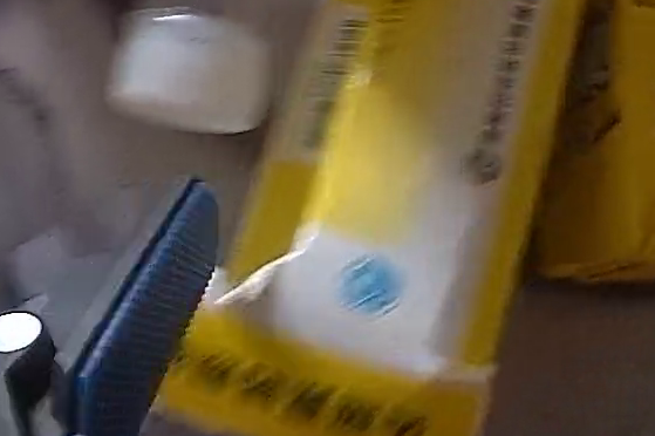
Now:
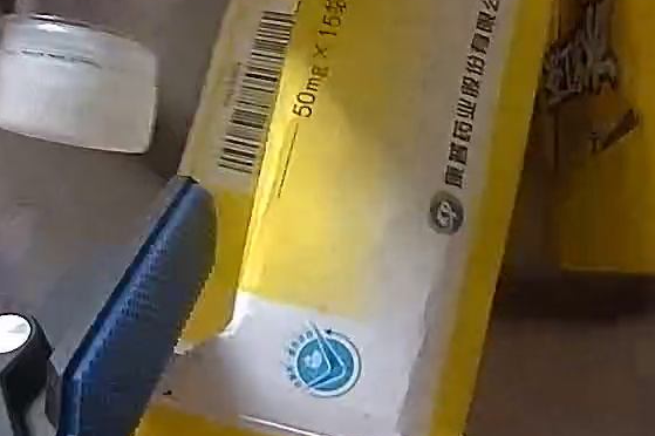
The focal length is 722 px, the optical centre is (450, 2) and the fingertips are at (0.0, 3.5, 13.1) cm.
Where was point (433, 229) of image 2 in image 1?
[470, 178]
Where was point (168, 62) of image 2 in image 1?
[272, 55]
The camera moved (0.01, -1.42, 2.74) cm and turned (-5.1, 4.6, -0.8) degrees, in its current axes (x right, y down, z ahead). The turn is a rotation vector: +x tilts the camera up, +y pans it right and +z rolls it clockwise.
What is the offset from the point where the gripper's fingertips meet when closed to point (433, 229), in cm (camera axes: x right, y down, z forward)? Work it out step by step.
Same point in image 1: (470, 178)
Lens distortion: small
With the camera's turn undone = (470, 178) rotated by (5.1, -4.6, 0.8) degrees = (410, 111)
Parallax in y = 111 − 229 = -118 px
Pixels from centre = 111 − 2 = 109 px
Depth = (focal length × move down − pixels from centre × move ahead) / parallax = (722 × (-1.42) − 109 × 2.74) / (-118) = (-1025.24 − 298.66) / (-118) = -1323.9 / (-118) = 11.2 cm
Right of the camera = (x − centre x) × depth / focal length = (433 − 450) × 11.2 / 722 = -0.3 cm
Down from the camera = (y − centre y) × depth / focal length = (229 − 2) × 11.2 / 722 = 3.5 cm
Offset = (right, down, depth) − fingertips = (-0.3, 3.5, 11.2) − (0.0, 3.5, 13.1) = (-0.3, 0.0, -1.9) cm
Between the fingers? yes
